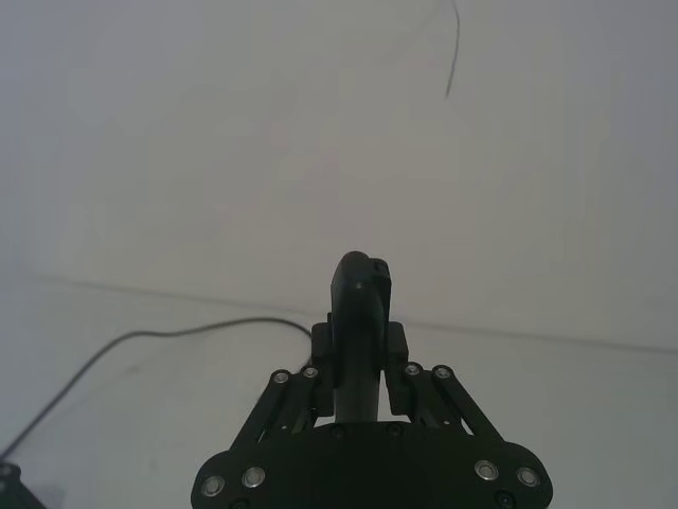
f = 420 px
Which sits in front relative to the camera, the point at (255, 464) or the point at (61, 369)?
The point at (255, 464)
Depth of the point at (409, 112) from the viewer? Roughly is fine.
About 20 inches
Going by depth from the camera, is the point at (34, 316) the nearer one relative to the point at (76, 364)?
No
